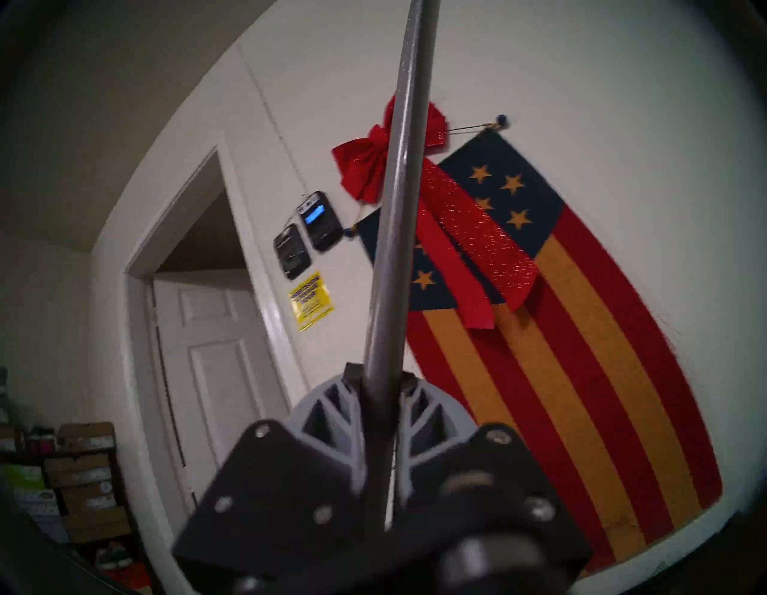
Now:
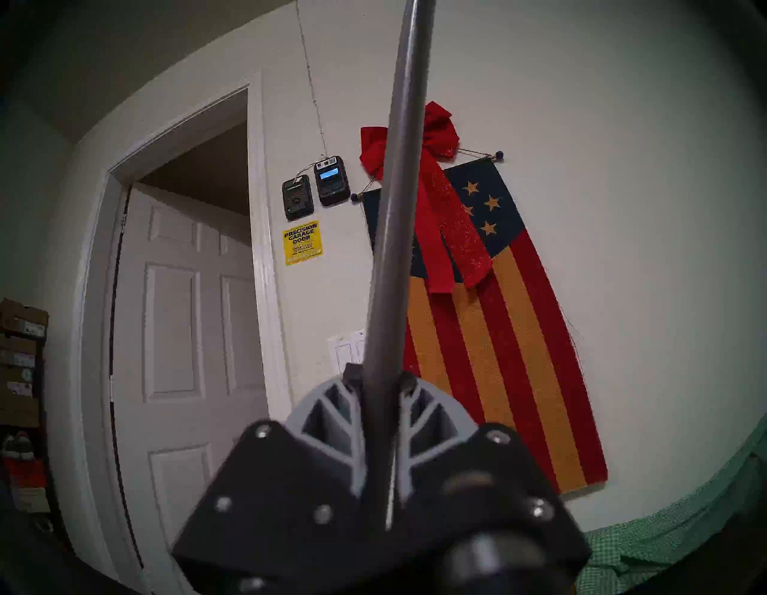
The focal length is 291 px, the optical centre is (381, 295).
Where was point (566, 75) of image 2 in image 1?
out of view
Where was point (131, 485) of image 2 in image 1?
out of view
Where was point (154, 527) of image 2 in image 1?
out of view
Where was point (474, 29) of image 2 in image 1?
out of view
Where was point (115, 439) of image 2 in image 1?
out of view
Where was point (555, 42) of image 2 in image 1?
out of view
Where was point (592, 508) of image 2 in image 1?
out of view
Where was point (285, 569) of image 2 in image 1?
on the gripper
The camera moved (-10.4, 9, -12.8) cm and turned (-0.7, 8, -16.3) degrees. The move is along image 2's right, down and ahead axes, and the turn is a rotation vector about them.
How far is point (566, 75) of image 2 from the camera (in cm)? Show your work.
Same point in image 1: out of view, so can't triangulate
Depth ≈ 20.1 cm
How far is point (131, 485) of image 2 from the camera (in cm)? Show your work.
Same point in image 1: out of view, so can't triangulate
Depth ≈ 15.6 cm
